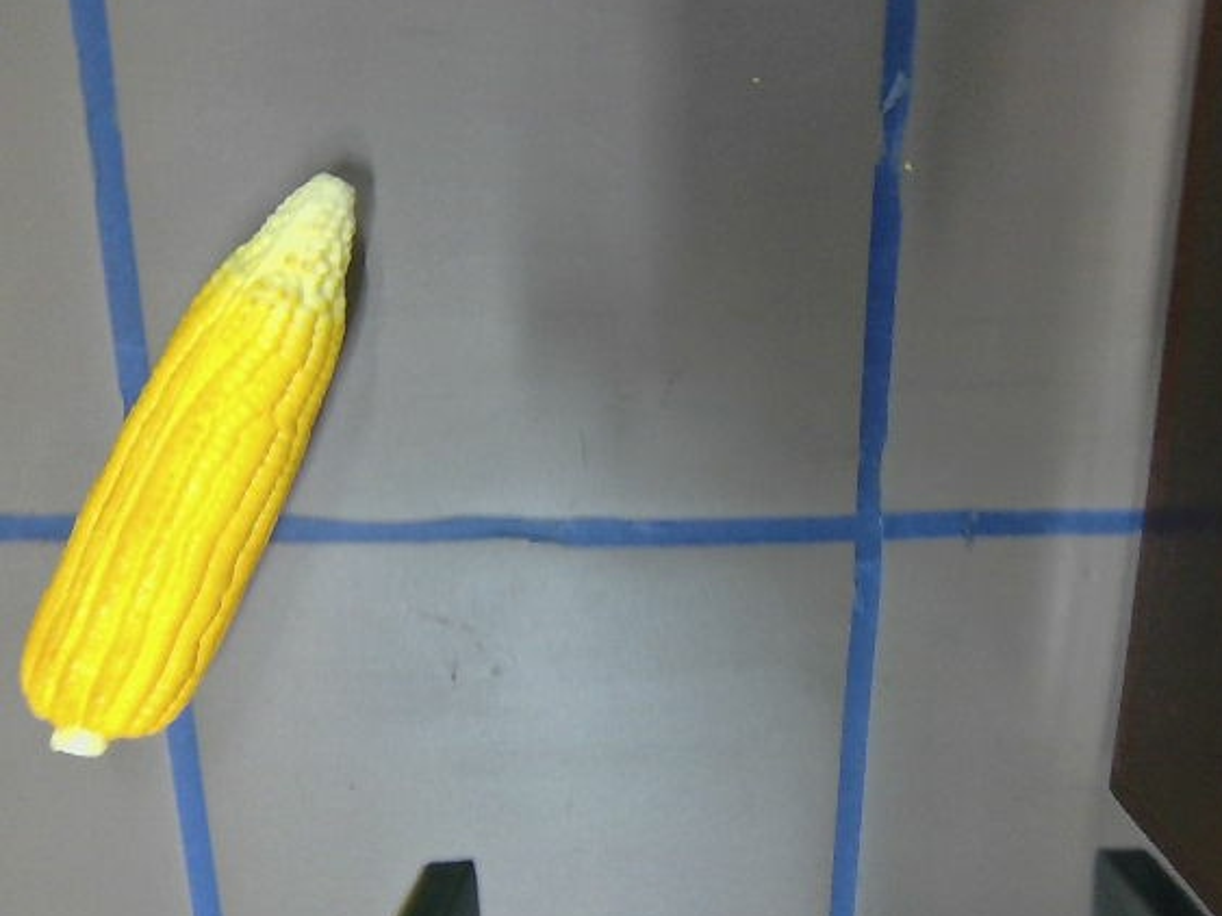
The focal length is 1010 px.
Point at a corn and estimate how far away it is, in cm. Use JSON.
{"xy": [176, 522], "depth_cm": 27.8}
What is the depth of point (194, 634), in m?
0.29
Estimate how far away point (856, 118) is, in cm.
29.4
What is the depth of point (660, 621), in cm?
33.5
